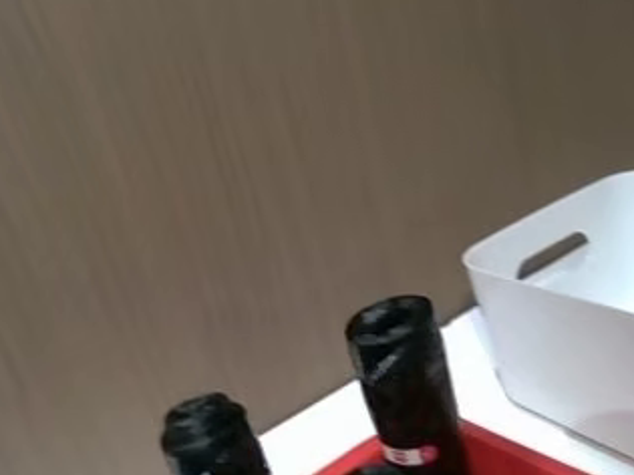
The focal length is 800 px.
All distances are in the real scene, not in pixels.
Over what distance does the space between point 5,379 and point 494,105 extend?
0.460m

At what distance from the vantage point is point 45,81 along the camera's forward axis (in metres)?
0.503

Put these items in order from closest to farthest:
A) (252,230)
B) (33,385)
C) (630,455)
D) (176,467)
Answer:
(176,467) → (630,455) → (33,385) → (252,230)

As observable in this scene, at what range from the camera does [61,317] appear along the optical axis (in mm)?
528

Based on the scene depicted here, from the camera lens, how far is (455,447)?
1.355 ft

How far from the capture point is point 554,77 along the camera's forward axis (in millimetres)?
743

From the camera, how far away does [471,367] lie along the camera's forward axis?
64.2cm

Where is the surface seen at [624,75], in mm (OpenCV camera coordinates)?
(306, -160, 795)

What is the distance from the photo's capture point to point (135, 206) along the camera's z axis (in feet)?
1.790

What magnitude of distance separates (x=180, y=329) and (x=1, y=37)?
0.228 meters

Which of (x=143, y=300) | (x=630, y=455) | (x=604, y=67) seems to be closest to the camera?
(x=630, y=455)

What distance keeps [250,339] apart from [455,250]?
21.2cm

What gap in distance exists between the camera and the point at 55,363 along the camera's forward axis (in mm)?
531

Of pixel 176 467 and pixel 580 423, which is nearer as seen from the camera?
pixel 176 467

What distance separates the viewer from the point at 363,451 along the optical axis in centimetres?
44.0

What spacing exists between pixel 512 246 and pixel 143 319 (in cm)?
27.2

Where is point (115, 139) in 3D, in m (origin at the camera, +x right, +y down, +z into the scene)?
(-0.134, -0.064, 0.532)

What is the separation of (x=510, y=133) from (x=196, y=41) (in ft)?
1.025

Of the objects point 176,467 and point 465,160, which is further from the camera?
point 465,160

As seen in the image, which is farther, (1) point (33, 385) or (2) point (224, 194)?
(2) point (224, 194)

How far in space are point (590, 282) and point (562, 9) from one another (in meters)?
0.266

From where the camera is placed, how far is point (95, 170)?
528mm

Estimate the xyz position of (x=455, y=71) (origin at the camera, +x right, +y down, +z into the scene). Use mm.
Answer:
(117, -140, 680)
